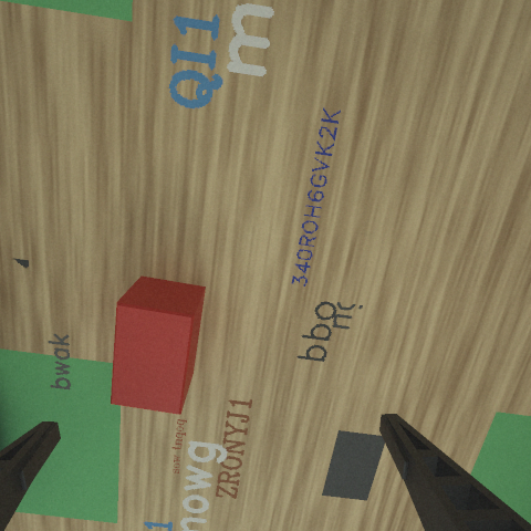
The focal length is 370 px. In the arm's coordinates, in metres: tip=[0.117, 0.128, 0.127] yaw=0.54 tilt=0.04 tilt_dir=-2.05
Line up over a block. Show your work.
Block: at (156, 344)
Where the gripper would land: (243, 278)
Gap right in the picture ≈ -0.049 m
Gap up in the picture ≈ -0.024 m
Picture right, in the arm's axes = (cos(yaw), sin(yaw)) = (cos(0.54), sin(0.54)) = (0.858, 0.514)
Picture up, in the arm's axes = (-sin(yaw), cos(yaw)) = (-0.514, 0.858)
Move = gap right × picture right + gap up × picture up = -0.049 × (0.858, 0.514) + (-0.024) × (-0.514, 0.858) = (-0.030, -0.046) m
Goal = tip + move = (0.117, 0.128) + (-0.030, -0.046) = (0.087, 0.082) m
Length of the move = √((-0.030)² + (-0.046)²) = 0.055 m
Lined up before the move (within 0.02 m)? 0.055 ≥ 0.02, so no
